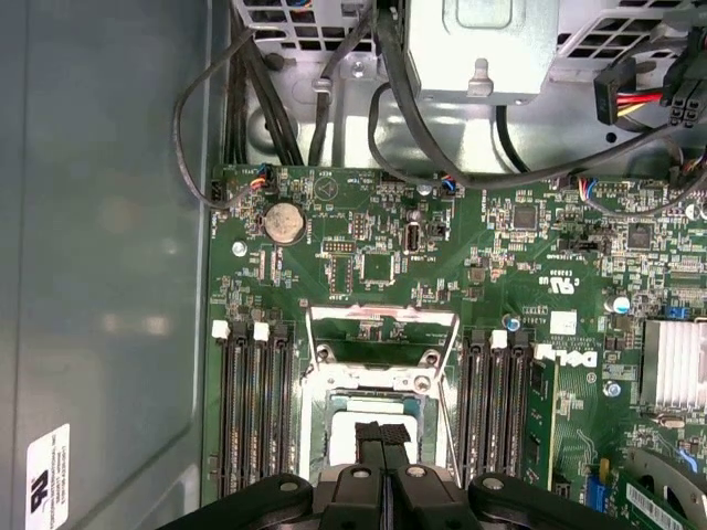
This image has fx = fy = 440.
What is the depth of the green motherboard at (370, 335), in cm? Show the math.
Real size: about 21.9 cm
Opposite edges: (210, 335), (644, 335)
Apparent size = 644 - 210 = 434 px
Distance = focal length * real size / apparent size = 440 * 21.9 / 434 = 22.2 cm
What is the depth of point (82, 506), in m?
0.138
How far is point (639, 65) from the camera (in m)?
0.226
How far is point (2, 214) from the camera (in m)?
0.103
